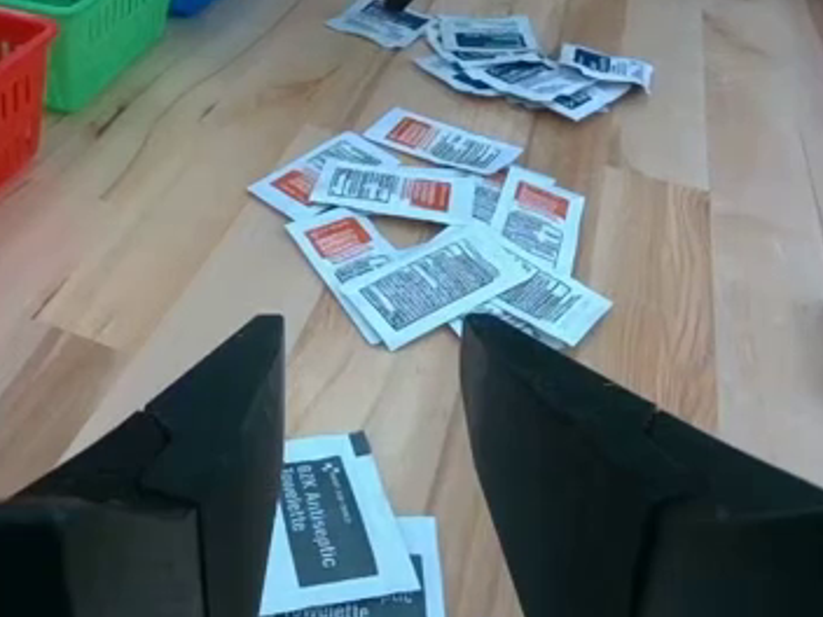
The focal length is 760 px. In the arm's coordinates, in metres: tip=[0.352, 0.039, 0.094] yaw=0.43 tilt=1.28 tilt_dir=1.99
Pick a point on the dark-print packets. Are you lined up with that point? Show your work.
Dark-print packets: at (335, 524)
Spot straight below the gripper: below the picture
Error right in the picture ≈ -0.001 m
Error up in the picture ≈ 0.034 m
Picture right, in the arm's axes = (cos(yaw), sin(yaw)) = (cos(0.43), sin(0.43)) = (0.909, 0.417)
Picture up, in the arm's axes = (-sin(yaw), cos(yaw)) = (-0.417, 0.909)
Move = error right × picture right + error up × picture up = -0.001 × (0.909, 0.417) + 0.034 × (-0.417, 0.909) = (-0.015, 0.030) m
New position = tip + move = (0.352, 0.039) + (-0.015, 0.030) = (0.337, 0.069) m
Distance to move = √((-0.015)² + 0.030²) = 0.034 m
Lined up (within 0.02 m)? 0.034 ≥ 0.02, so no
